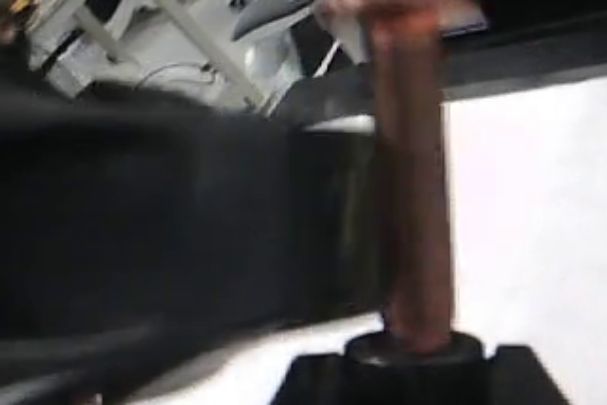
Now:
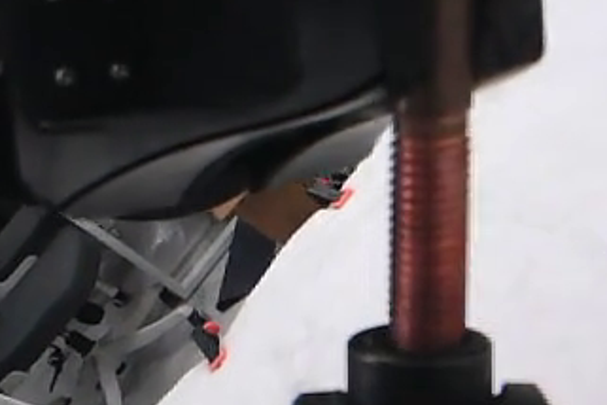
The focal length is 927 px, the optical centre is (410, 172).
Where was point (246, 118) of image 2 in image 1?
moved
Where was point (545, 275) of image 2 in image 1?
out of view
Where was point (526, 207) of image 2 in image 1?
out of view
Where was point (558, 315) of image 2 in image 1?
out of view
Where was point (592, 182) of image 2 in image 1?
out of view
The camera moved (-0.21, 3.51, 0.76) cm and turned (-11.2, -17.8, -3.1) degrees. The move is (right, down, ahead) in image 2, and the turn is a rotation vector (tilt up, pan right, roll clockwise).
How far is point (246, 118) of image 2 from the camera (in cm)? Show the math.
Match in image 1: it moved, so can't triangulate
Depth by eye ≈ 12.7 cm
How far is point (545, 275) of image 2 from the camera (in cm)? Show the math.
Match in image 1: out of view, so can't triangulate
Depth by eye ≈ 47.6 cm
